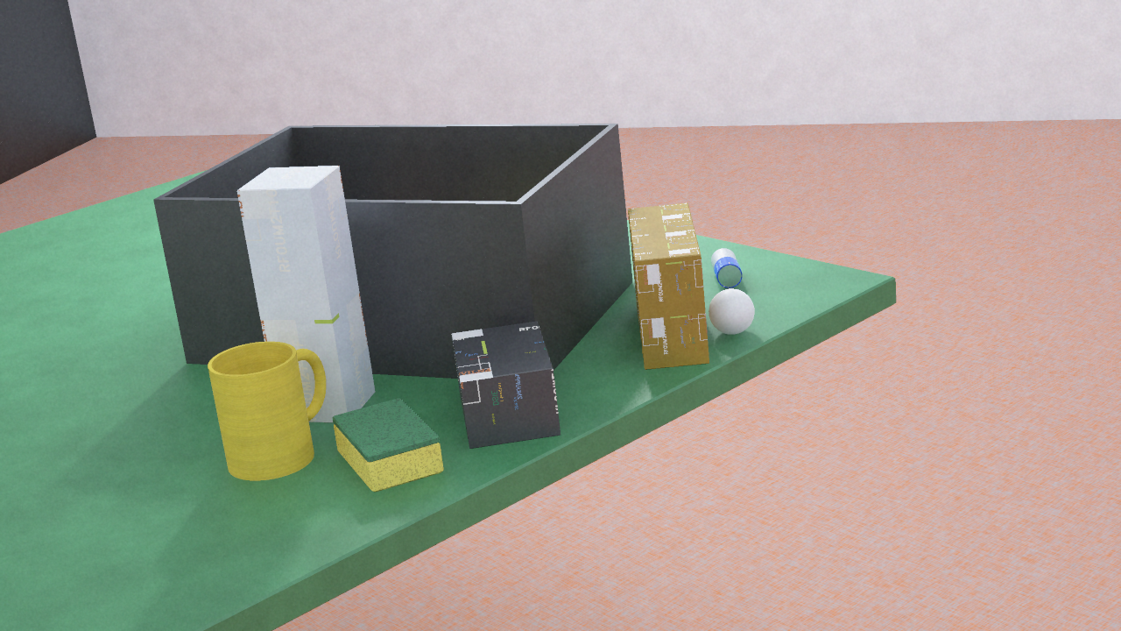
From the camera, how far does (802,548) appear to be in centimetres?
257.2

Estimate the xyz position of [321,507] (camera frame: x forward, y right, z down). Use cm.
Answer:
(129.1, -18.9, 15.2)

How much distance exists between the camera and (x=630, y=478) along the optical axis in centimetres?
285.7

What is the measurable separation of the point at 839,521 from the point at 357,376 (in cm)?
137.0

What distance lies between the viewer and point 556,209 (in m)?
1.493

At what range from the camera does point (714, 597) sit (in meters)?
2.463

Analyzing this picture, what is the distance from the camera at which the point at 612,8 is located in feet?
16.308

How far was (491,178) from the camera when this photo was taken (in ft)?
5.593

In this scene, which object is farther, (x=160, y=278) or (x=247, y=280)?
(x=160, y=278)

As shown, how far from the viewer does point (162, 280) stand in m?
1.867

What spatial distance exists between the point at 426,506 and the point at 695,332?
326 millimetres

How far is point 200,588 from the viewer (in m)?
1.190

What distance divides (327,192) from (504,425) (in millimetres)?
251

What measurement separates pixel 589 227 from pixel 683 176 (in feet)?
9.835

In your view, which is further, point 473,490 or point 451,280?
point 451,280

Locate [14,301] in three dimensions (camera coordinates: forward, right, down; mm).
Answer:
(1855, -620, -16)
